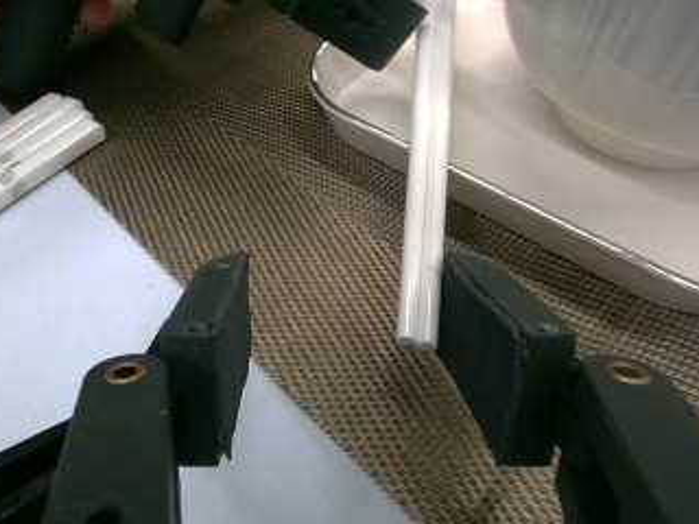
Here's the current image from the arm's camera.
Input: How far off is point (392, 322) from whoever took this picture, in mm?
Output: 126mm
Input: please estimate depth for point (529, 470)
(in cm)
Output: 10.7cm
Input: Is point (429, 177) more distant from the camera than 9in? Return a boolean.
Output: false
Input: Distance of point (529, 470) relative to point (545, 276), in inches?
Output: 2.0in
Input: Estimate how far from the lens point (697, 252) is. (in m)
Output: 0.136m
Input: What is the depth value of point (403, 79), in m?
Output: 0.176m
